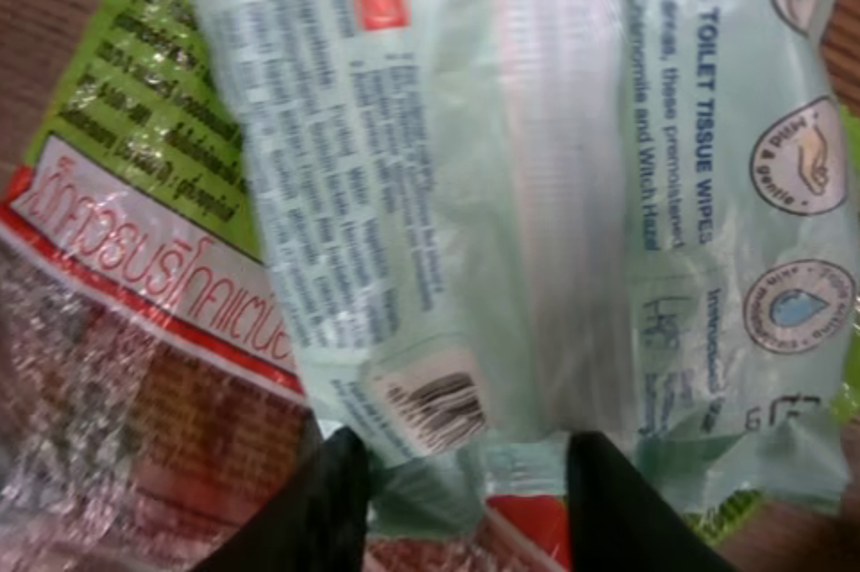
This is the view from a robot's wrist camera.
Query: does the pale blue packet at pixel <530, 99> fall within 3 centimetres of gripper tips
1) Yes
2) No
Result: 2
